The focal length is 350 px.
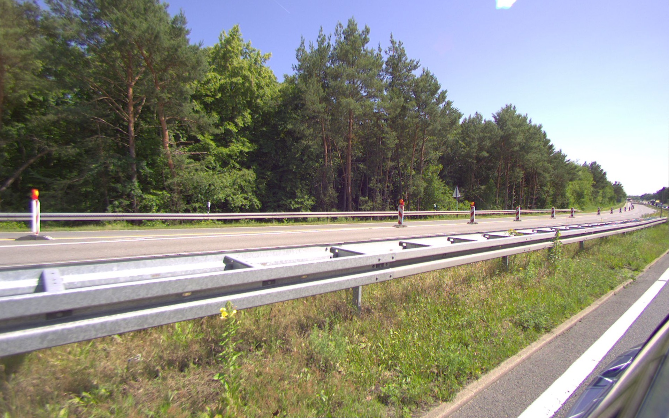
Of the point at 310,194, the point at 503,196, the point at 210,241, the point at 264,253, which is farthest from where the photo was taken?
the point at 503,196

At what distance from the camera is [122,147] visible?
2616 cm

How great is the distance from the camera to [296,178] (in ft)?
99.7

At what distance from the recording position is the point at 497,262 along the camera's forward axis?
6.51 meters

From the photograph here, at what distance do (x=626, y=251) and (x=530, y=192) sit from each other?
59.9 meters

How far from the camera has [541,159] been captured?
167 feet

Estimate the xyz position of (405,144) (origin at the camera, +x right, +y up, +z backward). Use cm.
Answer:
(777, 601, -3586)

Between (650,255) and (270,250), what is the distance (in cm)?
1039

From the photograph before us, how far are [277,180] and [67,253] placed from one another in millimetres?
21519

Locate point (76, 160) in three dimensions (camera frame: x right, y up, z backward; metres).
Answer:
(-18.14, 3.06, -24.72)

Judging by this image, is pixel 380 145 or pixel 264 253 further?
pixel 380 145

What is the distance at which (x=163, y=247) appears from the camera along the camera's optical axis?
8.92 m

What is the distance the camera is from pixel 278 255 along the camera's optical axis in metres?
7.70

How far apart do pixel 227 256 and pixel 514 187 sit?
5717 centimetres

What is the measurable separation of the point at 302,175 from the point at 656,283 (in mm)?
25725

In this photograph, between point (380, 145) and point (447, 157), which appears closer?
point (380, 145)

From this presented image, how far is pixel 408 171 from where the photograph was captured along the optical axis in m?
36.7

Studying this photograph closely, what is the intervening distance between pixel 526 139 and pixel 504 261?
45.7 m

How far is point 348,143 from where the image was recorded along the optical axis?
32.9 meters

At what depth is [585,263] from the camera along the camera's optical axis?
7.59 meters

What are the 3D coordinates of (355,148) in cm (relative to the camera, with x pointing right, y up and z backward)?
(274, 583, -3706)

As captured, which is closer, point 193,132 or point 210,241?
point 210,241

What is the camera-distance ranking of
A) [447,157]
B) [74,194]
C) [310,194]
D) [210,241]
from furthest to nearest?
[447,157] → [310,194] → [74,194] → [210,241]
